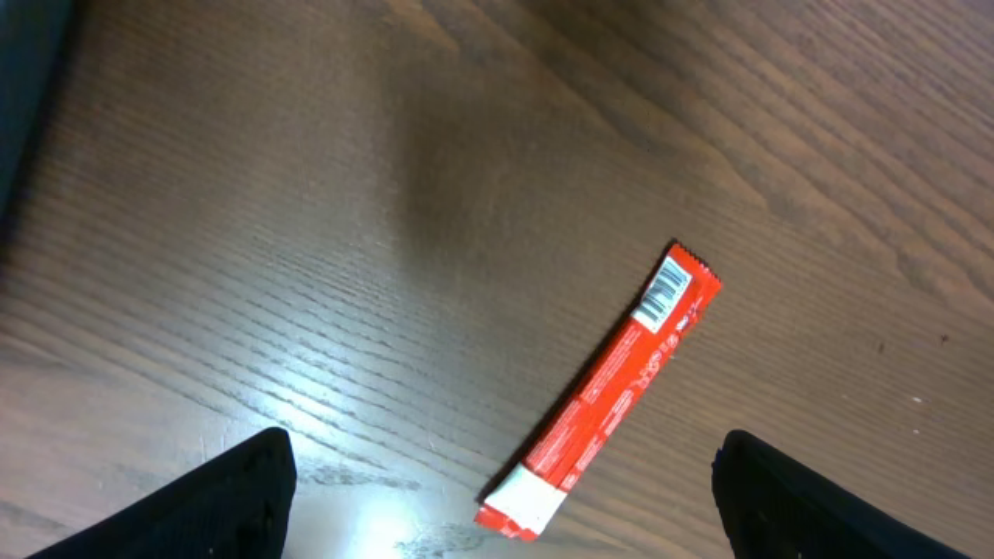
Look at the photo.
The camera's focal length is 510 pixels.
### If each object's y is its pixel distance from the top edge of the image, which is nearer zero, the red packet seen at (519, 506) or the barcode seen at (668, 288)?
the barcode

### Would shifting the gripper to the left, as the camera sees it, shrink its sideways misalignment with the barcode seen at (668, 288)?
no

